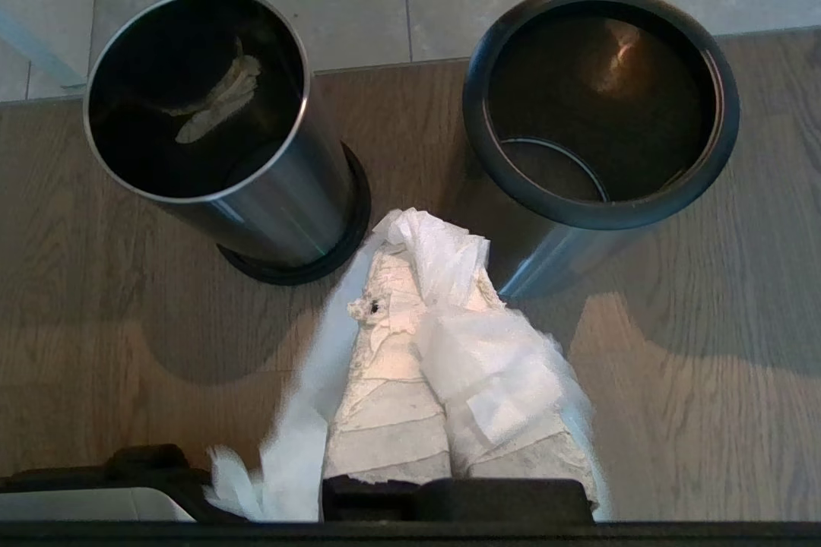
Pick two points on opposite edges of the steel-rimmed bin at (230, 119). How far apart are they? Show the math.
Physical size ≈ 34.9 cm
Endpoints: (113, 36), (367, 217)
Size in pixels = √((367 − 113)² + (217 − 36)²) = 312 px
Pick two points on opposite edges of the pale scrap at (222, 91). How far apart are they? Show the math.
Physical size ≈ 12.6 cm
Endpoints: (177, 142), (255, 57)
Size in pixels = √((255 − 177)² + (142 − 57)²) = 115 px
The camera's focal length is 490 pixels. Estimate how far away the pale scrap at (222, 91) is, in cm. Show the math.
Distance from the camera = focal length × physical size / size in pixels = 490 × 12.6 / 115 = 53.7 cm
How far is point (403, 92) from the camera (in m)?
0.72
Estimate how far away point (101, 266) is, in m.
0.70
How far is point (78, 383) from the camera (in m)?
0.67
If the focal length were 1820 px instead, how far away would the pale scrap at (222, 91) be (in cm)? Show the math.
Distance from the camera = focal length × physical size / size in pixels = 1820 × 12.6 / 115 = 199.4 cm
